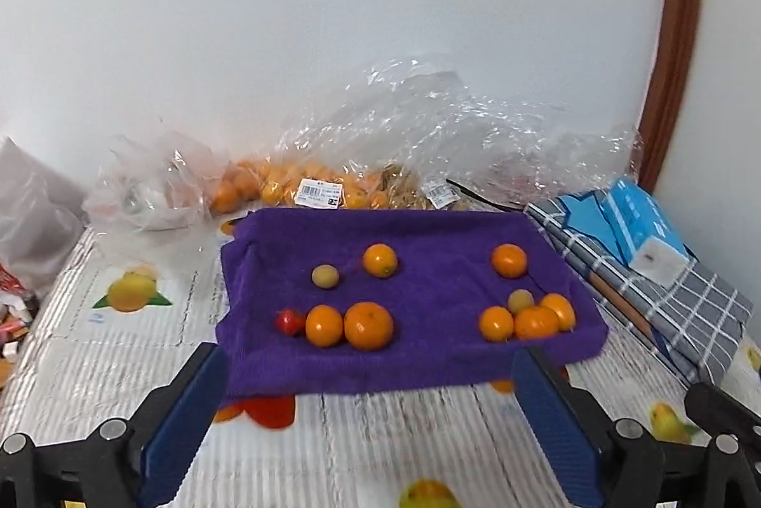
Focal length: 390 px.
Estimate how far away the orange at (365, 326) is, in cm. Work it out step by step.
Actual size ≈ 4.0 cm
Opposite edges: (344, 326), (393, 326)
Apparent size = 393 - 344 = 49 px
Depth = focal length * actual size / apparent size = 390 * 4.0 / 49 = 31.8 cm
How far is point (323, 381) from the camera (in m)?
0.275
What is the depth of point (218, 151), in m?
0.543
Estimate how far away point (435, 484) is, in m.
0.234
